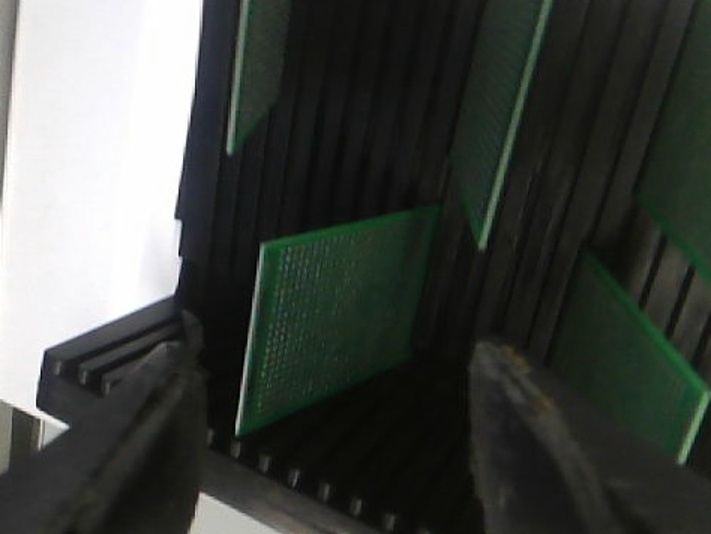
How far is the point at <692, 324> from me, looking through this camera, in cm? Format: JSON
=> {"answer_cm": 21.8}
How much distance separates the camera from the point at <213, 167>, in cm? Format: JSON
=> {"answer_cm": 27.2}
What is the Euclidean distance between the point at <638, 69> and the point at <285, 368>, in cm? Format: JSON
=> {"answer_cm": 13.2}
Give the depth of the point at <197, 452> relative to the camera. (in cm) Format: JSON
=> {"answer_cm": 11.6}
